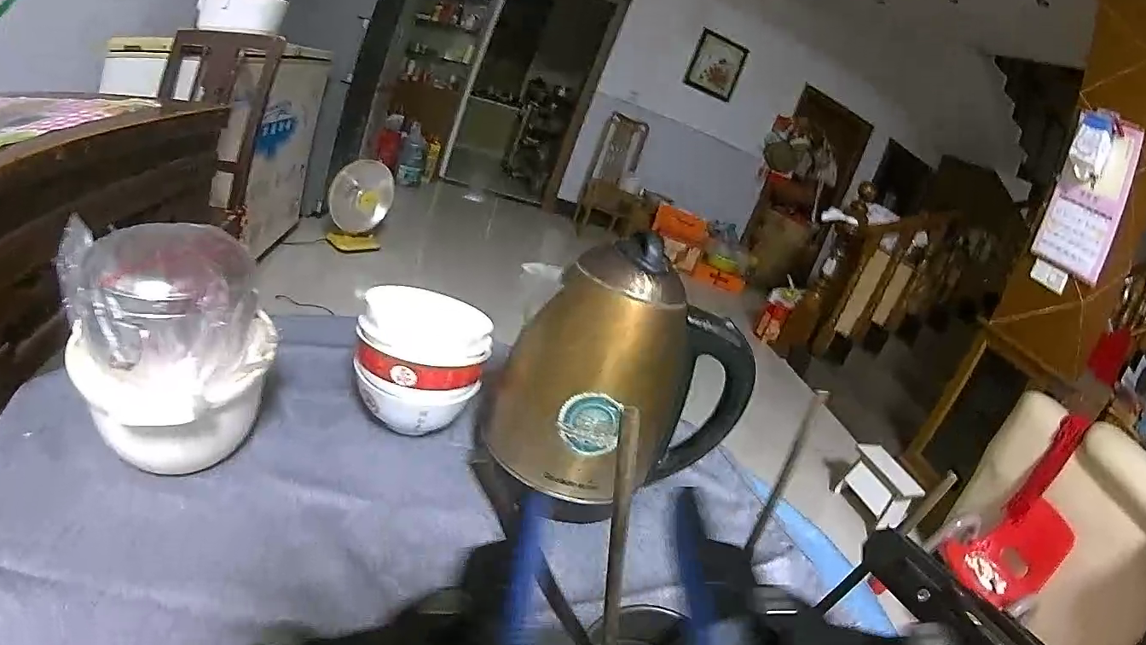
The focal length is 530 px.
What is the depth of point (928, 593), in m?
0.143
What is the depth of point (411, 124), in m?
3.590
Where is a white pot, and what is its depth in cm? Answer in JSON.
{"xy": [235, 8], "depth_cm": 99.0}
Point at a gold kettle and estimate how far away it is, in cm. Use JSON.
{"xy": [619, 339], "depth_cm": 37.6}
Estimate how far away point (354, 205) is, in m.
2.138
